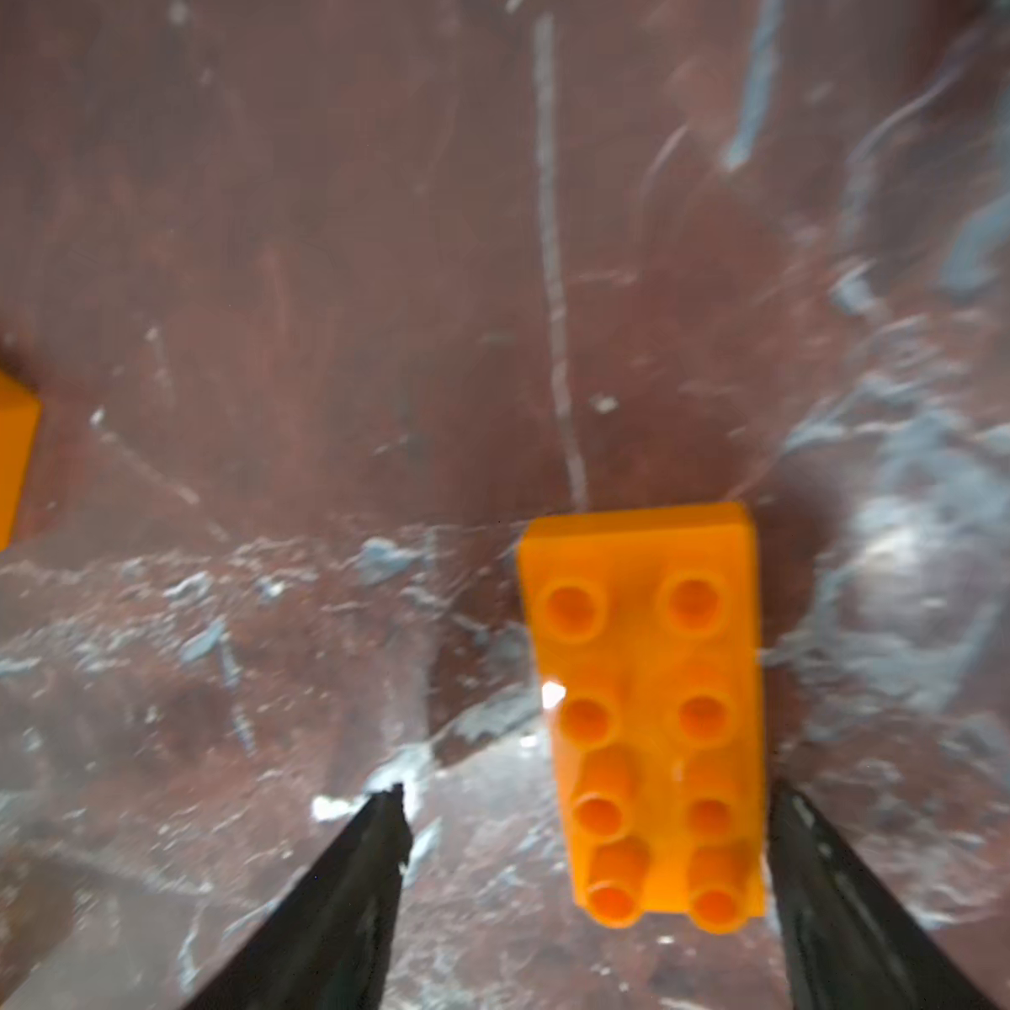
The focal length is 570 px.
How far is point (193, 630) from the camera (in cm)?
10.5
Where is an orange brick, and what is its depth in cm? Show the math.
Location: (638, 583)
Opposite edges: (549, 732), (762, 715)
Size in the image = √((762 - 549)² + (732 - 715)²) = 214 px
Real size ≈ 3.0 cm
Distance = focal length · real size / size in the image = 570 · 3.0 / 214 = 8.0 cm
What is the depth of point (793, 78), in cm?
6.7
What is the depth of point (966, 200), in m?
0.068
